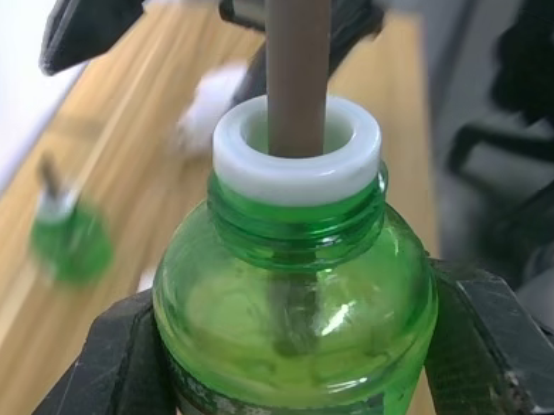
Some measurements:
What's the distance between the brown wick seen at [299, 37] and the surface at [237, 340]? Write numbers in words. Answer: four centimetres
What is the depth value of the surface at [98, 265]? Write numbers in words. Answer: thirty centimetres
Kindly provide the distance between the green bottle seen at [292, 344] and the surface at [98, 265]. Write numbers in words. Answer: twenty-five centimetres
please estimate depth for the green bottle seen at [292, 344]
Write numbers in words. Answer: seven centimetres
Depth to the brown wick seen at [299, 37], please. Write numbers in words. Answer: six centimetres
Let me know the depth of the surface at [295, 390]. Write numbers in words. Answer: seven centimetres
